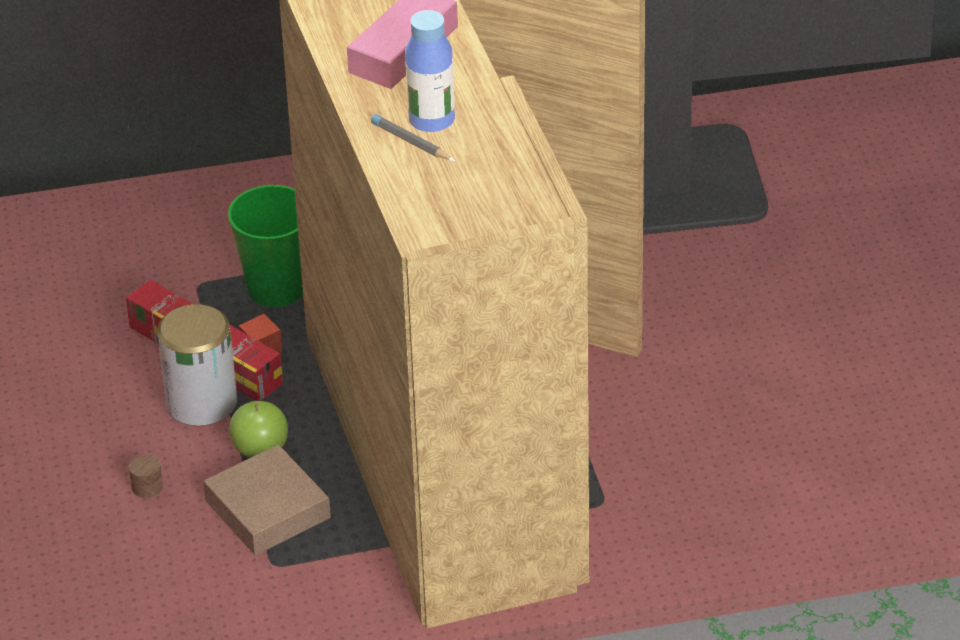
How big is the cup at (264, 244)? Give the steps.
Actual size ≈ 12.9 cm
Edges: (260, 186), (270, 306)
Size in pixels = √((270 - 260)² + (306 - 186)²) = 120 px
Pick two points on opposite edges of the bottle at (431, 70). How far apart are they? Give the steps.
Actual size ≈ 4.2 cm
Edges: (406, 72), (452, 70)
Size in pixels = √((452 - 406)² + (72 - 70)²) = 46 px
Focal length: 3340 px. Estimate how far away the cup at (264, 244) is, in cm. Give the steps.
Depth = focal length · actual size / size in pixels = 3340 · 12.9 / 120 = 359.1 cm
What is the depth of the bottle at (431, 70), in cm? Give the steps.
Depth = focal length · actual size / size in pixels = 3340 · 4.2 / 46 = 305.0 cm
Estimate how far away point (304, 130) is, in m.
3.28
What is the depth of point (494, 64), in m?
3.34
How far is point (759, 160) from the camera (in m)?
3.76
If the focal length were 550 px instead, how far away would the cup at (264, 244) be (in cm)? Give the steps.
Depth = focal length · actual size / size in pixels = 550 · 12.9 / 120 = 59.1 cm
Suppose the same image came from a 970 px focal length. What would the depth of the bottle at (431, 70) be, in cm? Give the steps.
Depth = focal length · actual size / size in pixels = 970 · 4.2 / 46 = 88.6 cm
